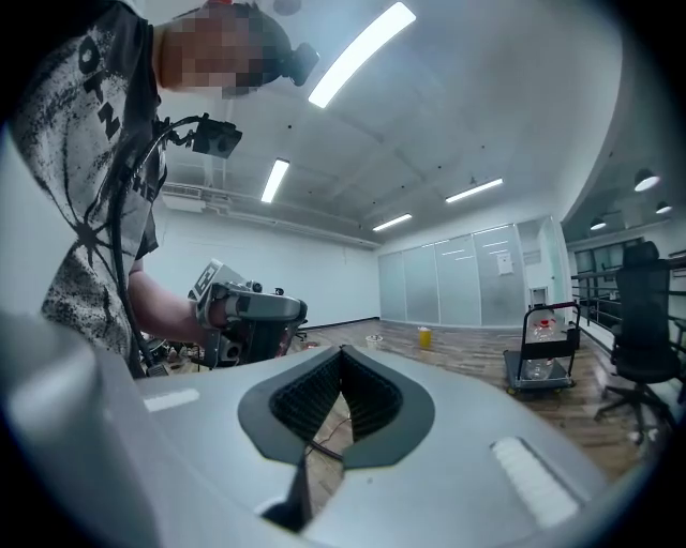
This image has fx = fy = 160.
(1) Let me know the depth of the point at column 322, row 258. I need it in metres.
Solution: 4.719 metres
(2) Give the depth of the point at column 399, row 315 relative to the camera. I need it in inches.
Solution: 191.8 inches
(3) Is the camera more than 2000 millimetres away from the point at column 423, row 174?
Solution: yes
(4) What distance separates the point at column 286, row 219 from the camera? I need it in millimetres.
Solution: 3992 millimetres
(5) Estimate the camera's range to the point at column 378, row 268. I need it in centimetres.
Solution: 570.8 centimetres
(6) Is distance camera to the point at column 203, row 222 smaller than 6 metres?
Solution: yes
